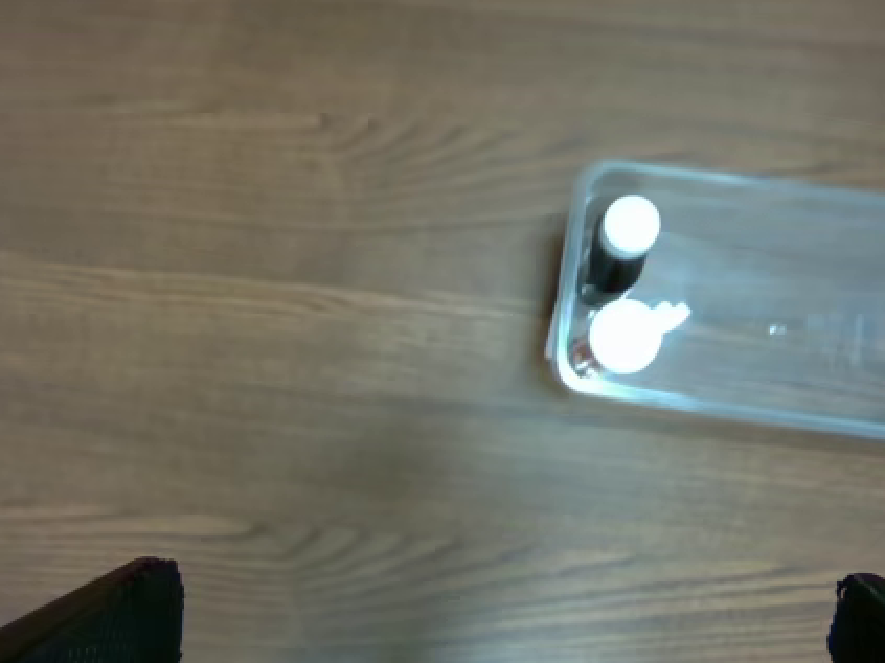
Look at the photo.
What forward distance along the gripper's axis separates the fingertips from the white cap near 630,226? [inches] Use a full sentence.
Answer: The gripper's remaining advance to be level with the white cap near 630,226 is 11.1 inches.
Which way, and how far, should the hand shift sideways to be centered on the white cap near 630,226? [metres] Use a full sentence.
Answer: With respect to the gripper tips, the lateral displacement of the white cap near 630,226 is 0.067 metres to the right.
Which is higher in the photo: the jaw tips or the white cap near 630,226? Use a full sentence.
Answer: In the photo, the white cap near 630,226 appears higher than the jaw tips.
